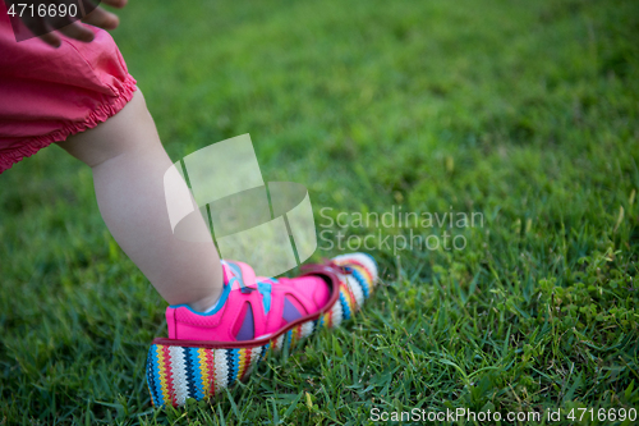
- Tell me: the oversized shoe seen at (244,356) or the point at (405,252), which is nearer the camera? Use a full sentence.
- Between the oversized shoe seen at (244,356) and the point at (405,252), the lens is nearest to the oversized shoe seen at (244,356).
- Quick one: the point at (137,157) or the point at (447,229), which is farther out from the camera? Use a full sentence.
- Of the point at (447,229) and the point at (137,157), the one with the larger depth is the point at (447,229).
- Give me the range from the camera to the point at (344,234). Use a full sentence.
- In camera coordinates, the point at (344,234) has a depth of 66.8 cm.
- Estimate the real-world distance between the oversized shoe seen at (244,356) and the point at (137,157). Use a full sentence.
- distance from the oversized shoe seen at (244,356) to the point at (137,157) is roughly 19.4 cm
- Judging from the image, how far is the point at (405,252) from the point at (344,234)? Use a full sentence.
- The segment joining the point at (405,252) and the point at (344,234) has a length of 9.1 cm.
